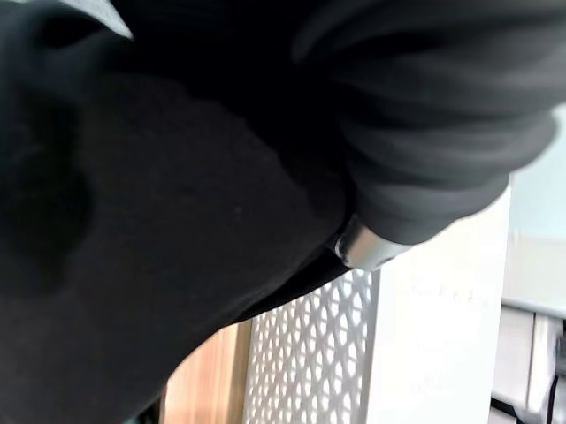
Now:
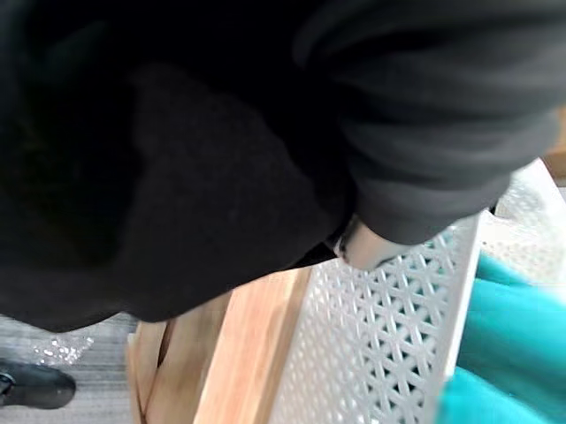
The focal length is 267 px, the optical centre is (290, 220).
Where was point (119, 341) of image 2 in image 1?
hidden
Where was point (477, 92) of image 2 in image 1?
on the gripper
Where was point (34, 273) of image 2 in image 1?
on the gripper
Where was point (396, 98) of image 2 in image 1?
on the gripper
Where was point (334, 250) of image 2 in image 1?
on the gripper
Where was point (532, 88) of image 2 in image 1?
on the gripper
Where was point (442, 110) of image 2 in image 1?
on the gripper
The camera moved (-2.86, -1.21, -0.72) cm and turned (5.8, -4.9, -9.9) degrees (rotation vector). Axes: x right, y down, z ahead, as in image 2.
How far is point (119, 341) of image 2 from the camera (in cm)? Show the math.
Match in image 1: hidden, so can't triangulate
Depth by eye ≈ 57.4 cm
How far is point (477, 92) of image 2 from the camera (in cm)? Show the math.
Match in image 1: it moves with the camera, so can't triangulate
Depth by eye ≈ 4.8 cm
